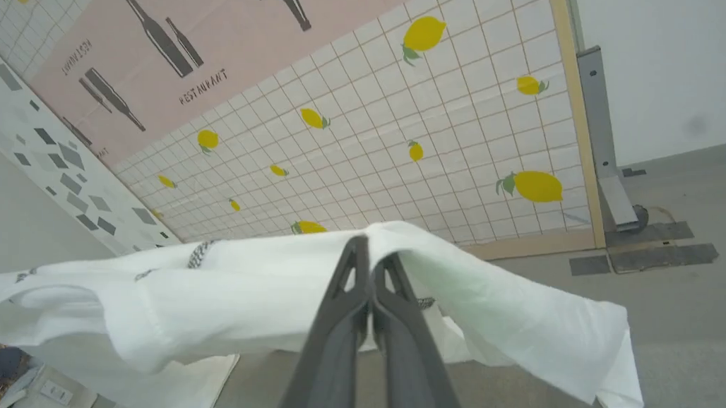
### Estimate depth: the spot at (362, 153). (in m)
0.782 m

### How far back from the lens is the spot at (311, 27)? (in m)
0.636 m

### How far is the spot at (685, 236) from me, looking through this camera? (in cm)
68.0 cm

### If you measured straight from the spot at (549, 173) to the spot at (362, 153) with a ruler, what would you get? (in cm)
38.0 cm

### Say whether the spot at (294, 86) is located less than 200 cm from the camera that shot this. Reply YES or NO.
YES

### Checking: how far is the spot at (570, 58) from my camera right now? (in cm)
54.5 cm

